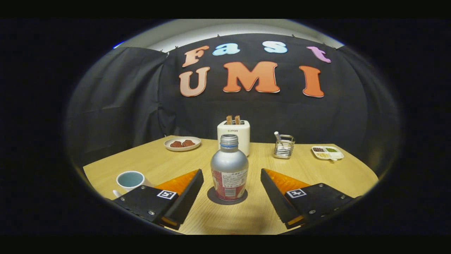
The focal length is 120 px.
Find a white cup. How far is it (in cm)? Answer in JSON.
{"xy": [136, 179], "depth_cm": 19.5}
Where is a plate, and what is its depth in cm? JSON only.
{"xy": [180, 138], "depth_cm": 68.6}
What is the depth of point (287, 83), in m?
0.62
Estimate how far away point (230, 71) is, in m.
0.70
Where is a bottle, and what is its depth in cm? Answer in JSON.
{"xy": [229, 163], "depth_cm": 19.1}
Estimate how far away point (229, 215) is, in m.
0.18
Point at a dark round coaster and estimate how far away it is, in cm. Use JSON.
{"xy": [212, 196], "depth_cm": 25.0}
